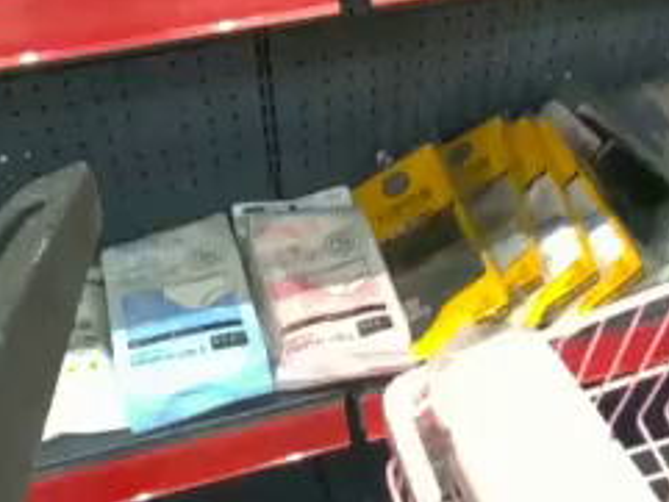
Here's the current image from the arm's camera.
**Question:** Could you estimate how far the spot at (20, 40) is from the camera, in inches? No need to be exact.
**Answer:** Around 18 in.

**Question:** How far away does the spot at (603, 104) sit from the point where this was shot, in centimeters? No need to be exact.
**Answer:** Roughly 99 cm from the viewpoint.

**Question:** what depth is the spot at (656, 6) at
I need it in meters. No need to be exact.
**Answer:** The camera is 0.95 m from the spot at (656, 6).

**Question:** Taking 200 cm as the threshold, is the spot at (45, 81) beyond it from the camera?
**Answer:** No.

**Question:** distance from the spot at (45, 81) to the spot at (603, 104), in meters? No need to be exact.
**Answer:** Around 0.59 m, point to point.

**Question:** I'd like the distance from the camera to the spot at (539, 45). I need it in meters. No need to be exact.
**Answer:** Depth: 0.94 m.

